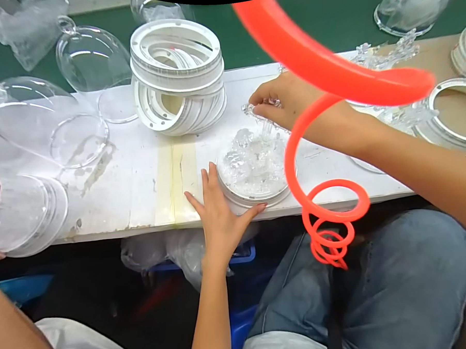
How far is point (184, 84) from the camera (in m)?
0.311
